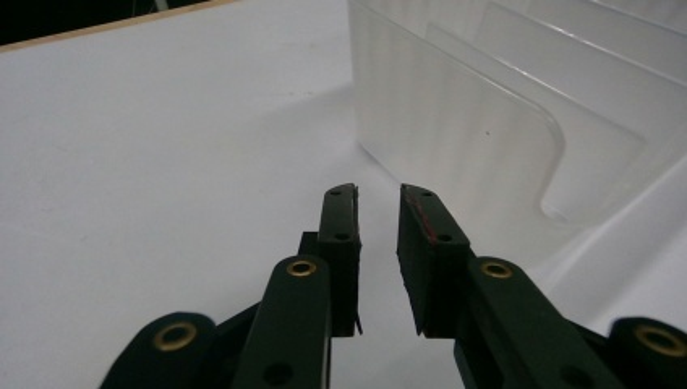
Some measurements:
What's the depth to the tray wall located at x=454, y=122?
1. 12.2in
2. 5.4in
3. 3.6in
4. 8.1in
2. 5.4in
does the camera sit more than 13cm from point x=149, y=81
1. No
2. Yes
2. Yes
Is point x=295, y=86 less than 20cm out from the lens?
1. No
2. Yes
1. No
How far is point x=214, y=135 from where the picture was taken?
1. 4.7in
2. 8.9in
2. 8.9in
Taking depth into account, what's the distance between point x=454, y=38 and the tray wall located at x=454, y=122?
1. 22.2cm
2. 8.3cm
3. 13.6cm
2. 8.3cm
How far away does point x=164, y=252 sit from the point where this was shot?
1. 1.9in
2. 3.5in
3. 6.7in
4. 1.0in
3. 6.7in
